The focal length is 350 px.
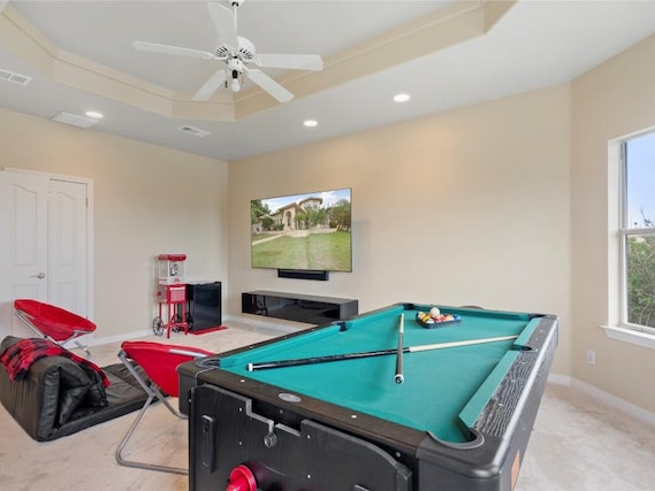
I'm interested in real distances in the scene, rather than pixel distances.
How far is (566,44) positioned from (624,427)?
8.96 feet

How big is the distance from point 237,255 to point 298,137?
229cm

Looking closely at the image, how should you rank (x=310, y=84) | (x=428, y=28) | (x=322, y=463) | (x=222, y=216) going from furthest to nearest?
(x=222, y=216), (x=310, y=84), (x=428, y=28), (x=322, y=463)

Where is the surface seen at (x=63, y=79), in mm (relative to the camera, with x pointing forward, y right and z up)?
(3270, -2422, 1523)

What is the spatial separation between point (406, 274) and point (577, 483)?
244cm

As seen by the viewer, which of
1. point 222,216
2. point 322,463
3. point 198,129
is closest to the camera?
point 322,463

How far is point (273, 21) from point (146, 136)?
2.79 m

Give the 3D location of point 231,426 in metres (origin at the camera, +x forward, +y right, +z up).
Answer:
(1.08, -0.29, -0.55)

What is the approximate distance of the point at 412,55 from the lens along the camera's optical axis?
2.81 m

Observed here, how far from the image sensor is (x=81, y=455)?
6.91ft

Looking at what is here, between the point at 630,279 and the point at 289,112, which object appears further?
the point at 289,112

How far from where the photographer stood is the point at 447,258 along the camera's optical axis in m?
3.79

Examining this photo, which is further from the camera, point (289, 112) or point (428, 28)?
point (289, 112)

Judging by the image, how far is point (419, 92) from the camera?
3363 mm

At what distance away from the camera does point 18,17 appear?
2.73 m

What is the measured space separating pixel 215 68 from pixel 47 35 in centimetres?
135

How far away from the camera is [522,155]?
3.34 meters

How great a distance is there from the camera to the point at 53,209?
13.6ft

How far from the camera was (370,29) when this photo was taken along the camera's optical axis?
2.90m

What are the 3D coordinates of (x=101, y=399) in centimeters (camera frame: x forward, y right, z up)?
(255, -162, -111)

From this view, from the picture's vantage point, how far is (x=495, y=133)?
3.49m

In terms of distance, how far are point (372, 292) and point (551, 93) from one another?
2.71 m

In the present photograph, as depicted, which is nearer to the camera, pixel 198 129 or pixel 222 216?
pixel 198 129
